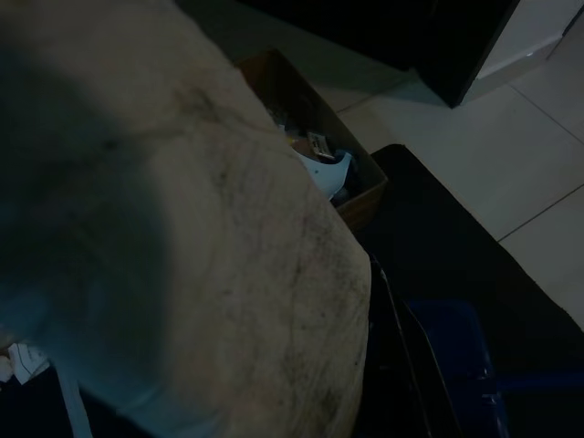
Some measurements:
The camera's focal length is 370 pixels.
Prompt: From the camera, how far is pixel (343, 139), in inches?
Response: 23

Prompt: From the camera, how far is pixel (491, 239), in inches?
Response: 26

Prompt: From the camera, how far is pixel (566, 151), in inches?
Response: 31

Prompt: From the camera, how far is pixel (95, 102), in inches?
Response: 2

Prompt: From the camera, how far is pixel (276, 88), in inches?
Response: 28

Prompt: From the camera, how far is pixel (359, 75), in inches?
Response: 33

